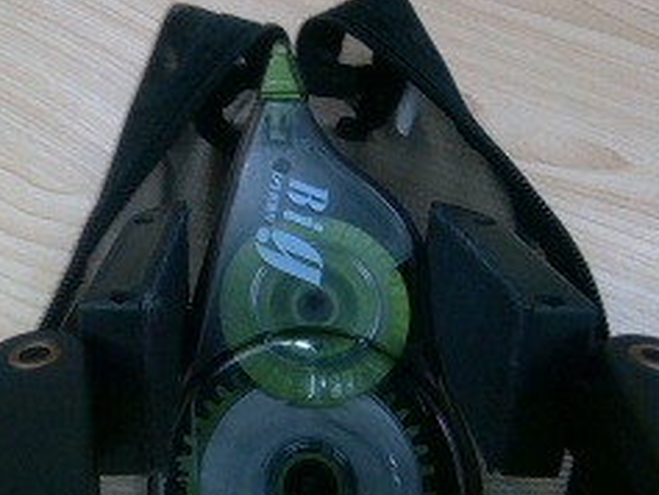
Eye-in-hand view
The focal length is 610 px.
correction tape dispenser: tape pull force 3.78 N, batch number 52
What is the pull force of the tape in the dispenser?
3.78 N
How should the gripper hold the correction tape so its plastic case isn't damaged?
Grip the sides gently, without squeezing hard.
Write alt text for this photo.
A clear and green correction tape dispenser between dark gripper fingers, above an open black pouch on a pale wood-grain surface.
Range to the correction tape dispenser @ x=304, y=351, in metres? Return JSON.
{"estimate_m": 0.079}
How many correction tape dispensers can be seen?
There is one correction tape dispenser.
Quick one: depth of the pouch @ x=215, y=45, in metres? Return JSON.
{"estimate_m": 0.135}
